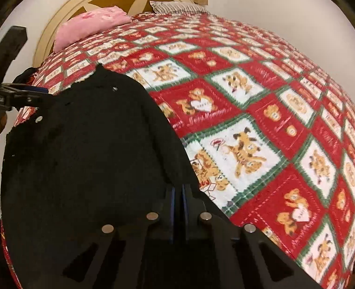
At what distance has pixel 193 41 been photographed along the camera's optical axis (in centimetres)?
32.9

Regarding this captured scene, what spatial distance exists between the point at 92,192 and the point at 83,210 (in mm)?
22

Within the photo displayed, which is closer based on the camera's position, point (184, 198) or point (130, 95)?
point (184, 198)

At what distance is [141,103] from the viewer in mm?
173

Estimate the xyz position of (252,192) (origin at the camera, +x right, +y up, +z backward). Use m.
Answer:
(0.073, -0.046, -0.122)

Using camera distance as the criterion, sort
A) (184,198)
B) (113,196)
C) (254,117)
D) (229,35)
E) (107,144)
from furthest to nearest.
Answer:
1. (229,35)
2. (254,117)
3. (107,144)
4. (113,196)
5. (184,198)

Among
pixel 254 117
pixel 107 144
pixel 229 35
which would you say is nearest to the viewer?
pixel 107 144

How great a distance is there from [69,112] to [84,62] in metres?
0.28

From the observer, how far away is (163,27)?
1.612ft

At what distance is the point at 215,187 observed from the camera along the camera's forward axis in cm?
12.8

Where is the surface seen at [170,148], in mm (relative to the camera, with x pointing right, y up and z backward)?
(-7, -4, -140)

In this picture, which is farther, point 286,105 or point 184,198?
point 286,105

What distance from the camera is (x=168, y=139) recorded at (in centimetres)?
14.5

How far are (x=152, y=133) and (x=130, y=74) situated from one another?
0.16m

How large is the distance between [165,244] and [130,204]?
2.60 inches

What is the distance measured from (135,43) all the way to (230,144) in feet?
1.46

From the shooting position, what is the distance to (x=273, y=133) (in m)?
0.16

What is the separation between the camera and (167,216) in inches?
2.96

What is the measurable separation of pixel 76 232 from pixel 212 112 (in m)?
0.21

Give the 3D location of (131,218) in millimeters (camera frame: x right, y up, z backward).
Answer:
(-39, -62, -107)

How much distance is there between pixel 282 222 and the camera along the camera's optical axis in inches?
3.94

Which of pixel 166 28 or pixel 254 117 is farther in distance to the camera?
pixel 166 28

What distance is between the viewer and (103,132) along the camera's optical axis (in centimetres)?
15.3
